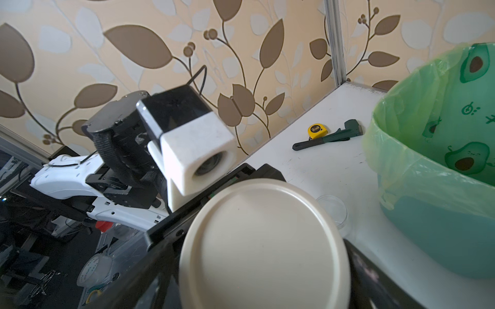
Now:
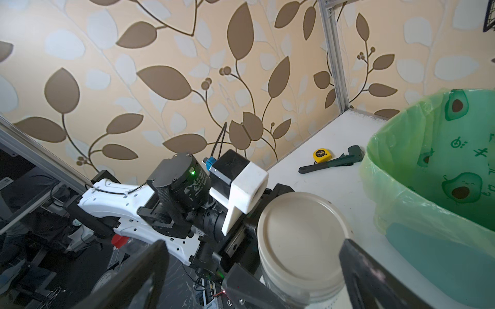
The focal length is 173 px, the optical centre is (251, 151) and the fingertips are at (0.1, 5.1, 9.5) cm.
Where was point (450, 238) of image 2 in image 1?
[470, 211]
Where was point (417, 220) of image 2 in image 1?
[432, 192]
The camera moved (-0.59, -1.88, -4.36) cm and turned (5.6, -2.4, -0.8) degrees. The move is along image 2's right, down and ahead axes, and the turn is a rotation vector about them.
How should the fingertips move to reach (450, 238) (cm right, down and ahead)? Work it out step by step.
Match in image 1: (470, 211)
Lens distortion: small
Without the rotation = (470, 211) rotated by (-5.6, 2.4, 0.8) degrees = (499, 238)
Disparity in x = 499 − 450 = 49 px
Pixels from centre = 499 − 251 = 248 px
Depth = (focal length × move right − pixels from centre × move ahead) ÷ disparity = (173 × (-0.59) − 248 × (-4.36)) ÷ 49 = (-102.07 − (-1081.28)) ÷ 49 = 979.21 ÷ 49 = 20.0 cm
Right of the camera ≈ 22.9 cm
Down from the camera ≈ 9.4 cm
From the fingertips = (right, down, depth) − fingertips = (22.9, 9.4, 20.0) − (0.1, 5.1, 9.5) = (22.8, 4.3, 10.5) cm
Between the fingers? no
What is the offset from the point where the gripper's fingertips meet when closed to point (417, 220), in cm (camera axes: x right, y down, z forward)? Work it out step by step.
Match in image 1: (432, 192)
Lens distortion: small
Without the rotation = (432, 192) rotated by (-5.6, 2.4, 0.8) degrees = (453, 216)
Disparity in x = 453 − 417 = 36 px
Pixels from centre = 453 − 251 = 202 px
Depth = (focal length × move right − pixels from centre × move ahead) ÷ disparity = (173 × (-0.59) − 202 × (-4.36)) ÷ 36 = (-102.07 − (-880.72)) ÷ 36 = 778.65 ÷ 36 = 21.6 cm
Right of the camera ≈ 20.7 cm
Down from the camera ≈ 8.0 cm
From the fingertips = (right, down, depth) − fingertips = (20.7, 8.0, 21.6) − (0.1, 5.1, 9.5) = (20.6, 2.9, 12.1) cm
Between the fingers? no
